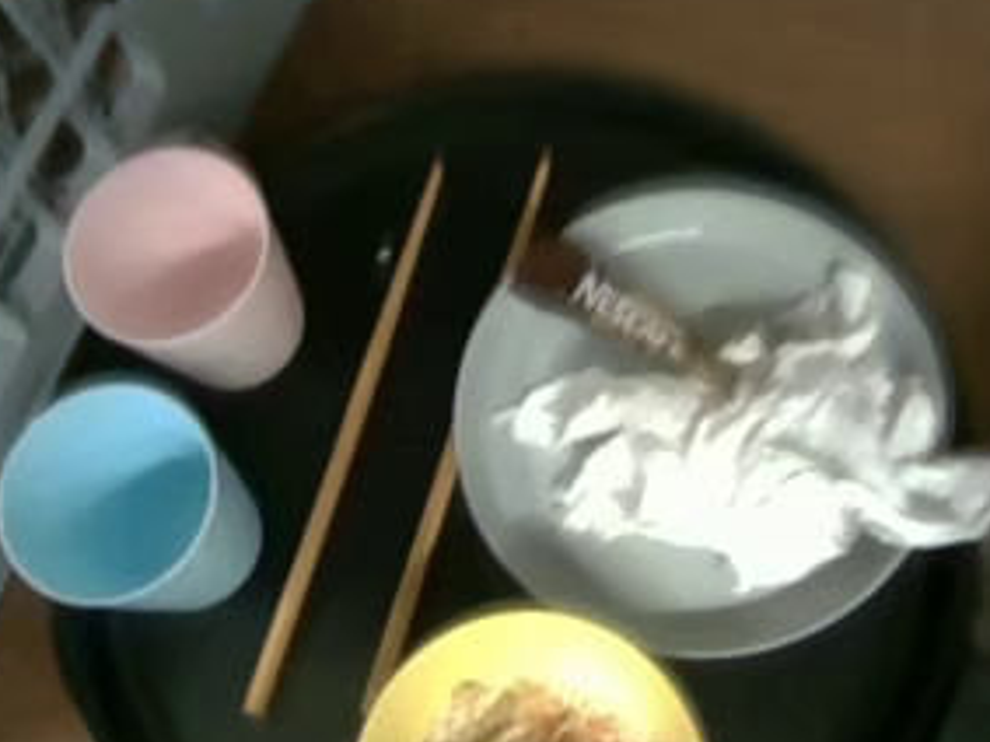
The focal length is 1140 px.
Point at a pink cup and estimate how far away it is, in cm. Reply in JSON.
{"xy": [173, 257], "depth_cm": 43.1}
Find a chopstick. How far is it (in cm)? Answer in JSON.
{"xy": [414, 239], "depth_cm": 48.8}
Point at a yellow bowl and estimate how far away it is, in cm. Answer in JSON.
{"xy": [547, 649], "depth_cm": 40.5}
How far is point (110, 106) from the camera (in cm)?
44.2
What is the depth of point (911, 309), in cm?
43.4
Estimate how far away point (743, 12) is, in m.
0.514
